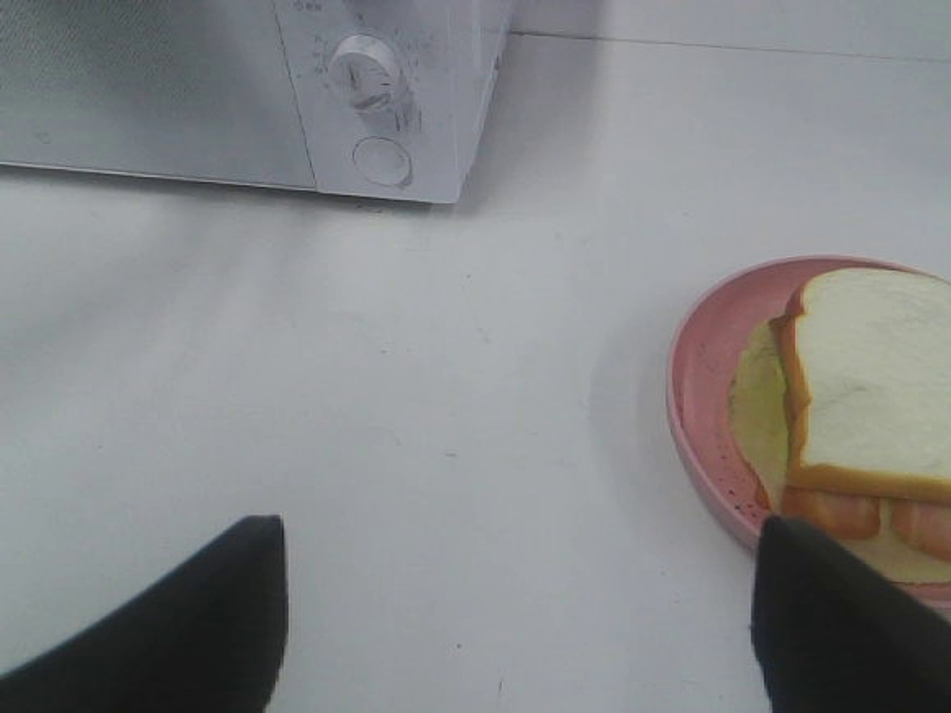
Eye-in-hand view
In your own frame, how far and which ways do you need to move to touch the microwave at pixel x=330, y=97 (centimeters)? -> 10.3 centimetres to the left, 4.6 centimetres up, 39.6 centimetres forward
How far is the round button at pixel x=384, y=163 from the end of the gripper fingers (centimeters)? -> Roughly 42.2 centimetres
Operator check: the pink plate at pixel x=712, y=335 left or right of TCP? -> Right
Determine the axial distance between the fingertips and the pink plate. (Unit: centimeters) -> Roughly 32.5 centimetres
